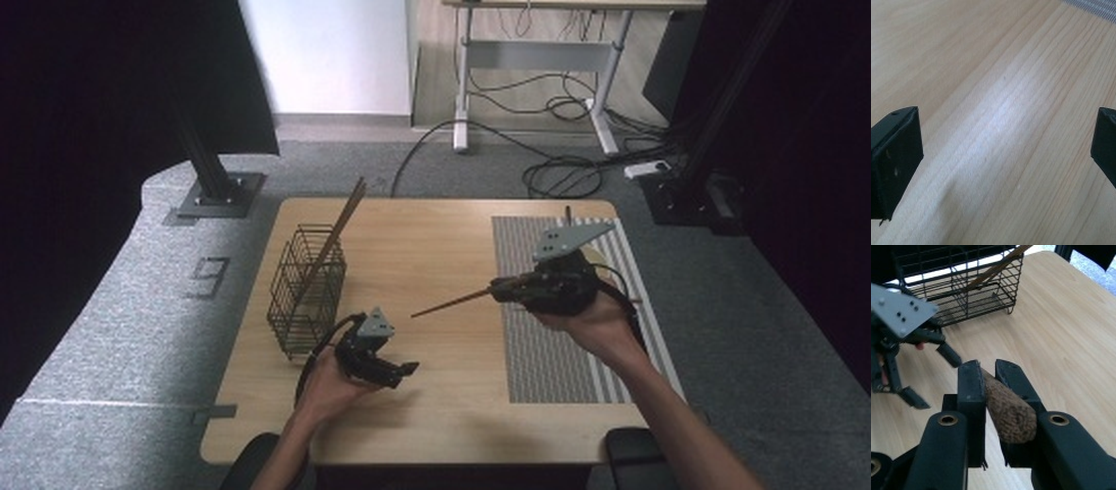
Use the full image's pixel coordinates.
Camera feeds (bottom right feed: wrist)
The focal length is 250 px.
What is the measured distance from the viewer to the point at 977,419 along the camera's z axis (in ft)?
0.269

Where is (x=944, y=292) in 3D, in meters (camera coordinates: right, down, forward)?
(-0.104, -0.159, 0.514)

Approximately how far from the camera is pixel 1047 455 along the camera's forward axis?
68 millimetres

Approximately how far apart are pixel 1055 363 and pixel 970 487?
0.241 meters

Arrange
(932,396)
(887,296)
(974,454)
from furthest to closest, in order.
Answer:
1. (932,396)
2. (887,296)
3. (974,454)

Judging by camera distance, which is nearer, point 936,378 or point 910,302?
point 910,302

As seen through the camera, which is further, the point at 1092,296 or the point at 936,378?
the point at 1092,296

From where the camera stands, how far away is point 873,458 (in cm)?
5.8

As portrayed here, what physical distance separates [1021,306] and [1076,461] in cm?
48.8

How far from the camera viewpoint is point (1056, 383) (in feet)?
1.337

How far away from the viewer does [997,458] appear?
12.88 inches

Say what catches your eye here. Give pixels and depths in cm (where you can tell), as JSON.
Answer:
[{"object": "stick", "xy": [1011, 412], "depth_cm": 7.6}, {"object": "basket", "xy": [964, 265]}]

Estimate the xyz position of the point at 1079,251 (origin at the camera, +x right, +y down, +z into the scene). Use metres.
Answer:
(0.507, -0.695, 1.523)

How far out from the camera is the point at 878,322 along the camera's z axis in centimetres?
26.9

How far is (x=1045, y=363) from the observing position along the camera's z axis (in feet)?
1.411

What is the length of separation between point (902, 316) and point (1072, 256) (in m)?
1.912

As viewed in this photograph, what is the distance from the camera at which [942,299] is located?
51.3cm

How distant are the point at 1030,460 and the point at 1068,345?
405 millimetres
